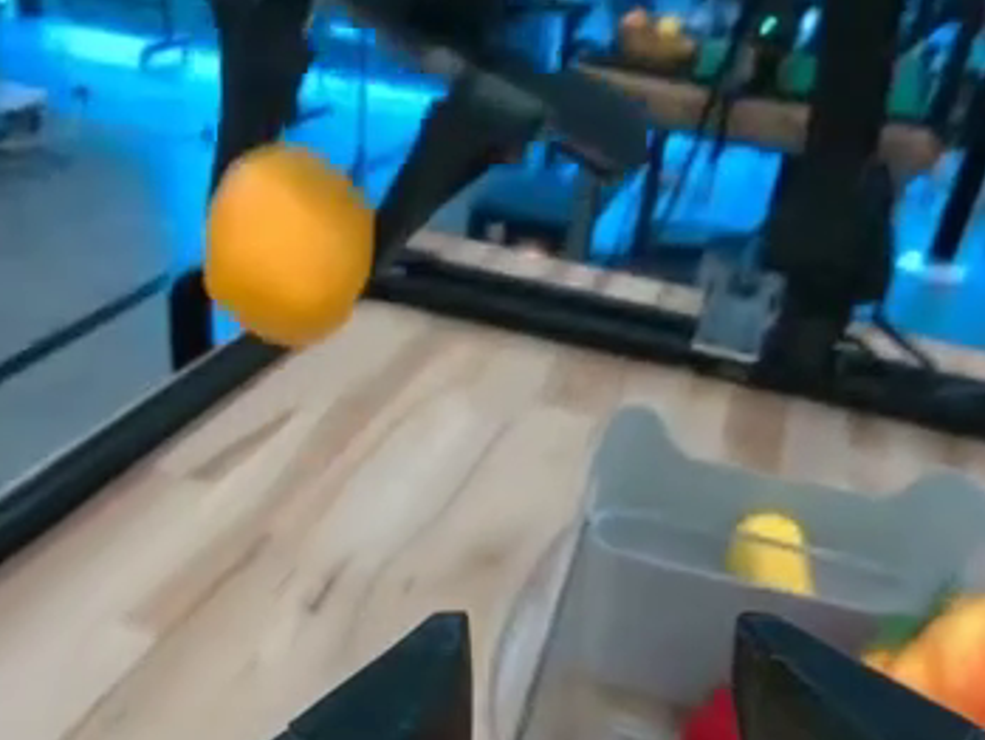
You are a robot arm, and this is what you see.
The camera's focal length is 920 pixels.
Euclidean distance to the yellow elongated fruit at <757, 543> from fingertips (inches) = 14.7
fingertips to the orange oval fruit at <289, 224> along approach axis (inches) = 7.3
jaw alignment to the orange oval fruit at <289, 224> (inches; positive means right and up) = -3.1, 1.6
